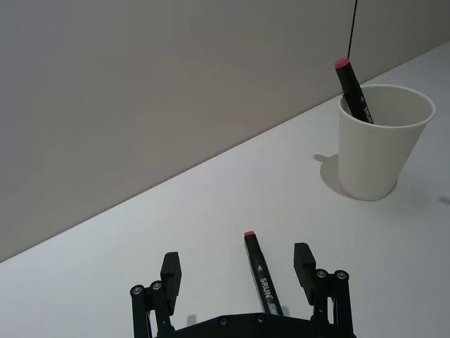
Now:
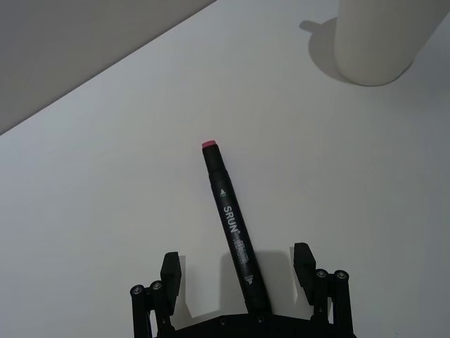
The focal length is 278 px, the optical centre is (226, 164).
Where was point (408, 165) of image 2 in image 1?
[398, 259]
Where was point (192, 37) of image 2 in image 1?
[236, 160]
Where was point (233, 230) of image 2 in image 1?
[267, 296]
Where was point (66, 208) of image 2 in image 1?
[139, 274]
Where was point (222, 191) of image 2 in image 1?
[259, 266]
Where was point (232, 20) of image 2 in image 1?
[265, 151]
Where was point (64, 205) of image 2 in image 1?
[137, 271]
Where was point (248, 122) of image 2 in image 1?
[277, 221]
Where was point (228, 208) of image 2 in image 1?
[264, 279]
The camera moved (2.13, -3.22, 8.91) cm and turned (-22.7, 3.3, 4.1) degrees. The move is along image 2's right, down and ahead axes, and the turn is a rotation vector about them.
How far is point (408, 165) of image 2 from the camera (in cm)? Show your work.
Same point in image 1: (398, 259)
Lens distortion: small
Without the rotation = (398, 259) rotated by (22.7, -3.3, -4.1) degrees = (372, 133)
Parallax in x = 372 − 408 = -36 px
Pixels from centre = 372 − 226 = 146 px
Depth = (focal length × move right − pixels from centre × move ahead) ÷ parallax = (278 × 2.13 − 146 × 8.91) ÷ (-36) = (592.14 − 1300.86) ÷ (-36) = -708.72 ÷ (-36) = 19.7 cm
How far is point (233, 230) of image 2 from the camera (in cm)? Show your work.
Same point in image 1: (267, 296)
Lens distortion: small
Without the rotation = (267, 296) rotated by (22.7, -3.3, -4.1) degrees = (252, 174)
Parallax in y = 174 − 230 = -56 px
Pixels from centre = 174 − 164 = 10 px
Depth = (focal length × move down − pixels from centre × move ahead) ÷ parallax = (278 × (-3.22) − 10 × 8.91) ÷ (-56) = (-895.16 − 89.1) ÷ (-56) = -984.26 ÷ (-56) = 17.6 cm
